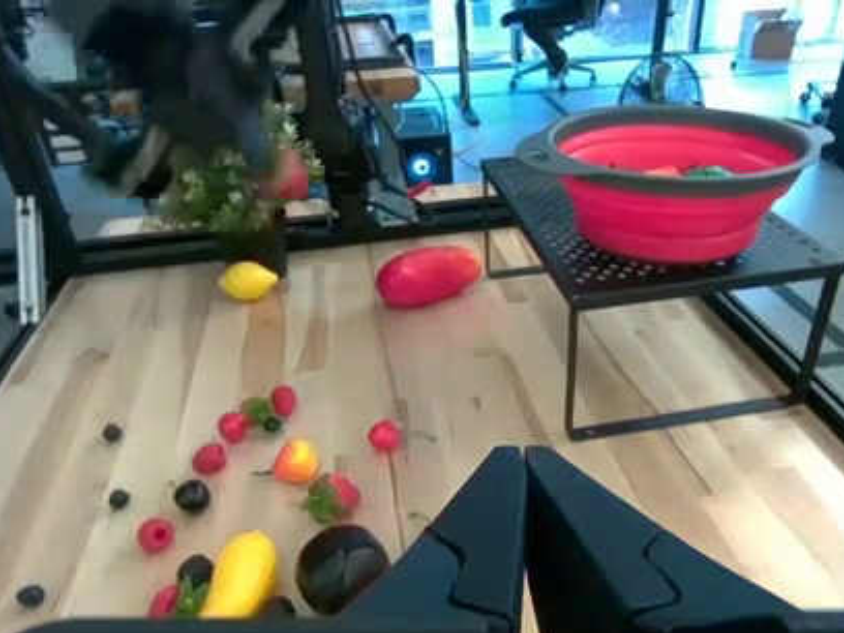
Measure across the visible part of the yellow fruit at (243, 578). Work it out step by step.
Real size ≈ 4.0 cm
Edges: (213, 569), (274, 588)
Apparent size = √((274 − 213)² + (588 − 569)²) = 64 px
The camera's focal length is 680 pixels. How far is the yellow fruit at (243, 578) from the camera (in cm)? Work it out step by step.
Depth = focal length × real size / apparent size = 680 × 4.0 / 64 = 42.5 cm
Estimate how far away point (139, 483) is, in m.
0.525
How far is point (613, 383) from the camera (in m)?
0.610
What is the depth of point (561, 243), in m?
0.540
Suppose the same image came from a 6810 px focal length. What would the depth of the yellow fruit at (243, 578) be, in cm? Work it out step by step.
Depth = focal length × real size / apparent size = 6810 × 4.0 / 64 = 425.6 cm
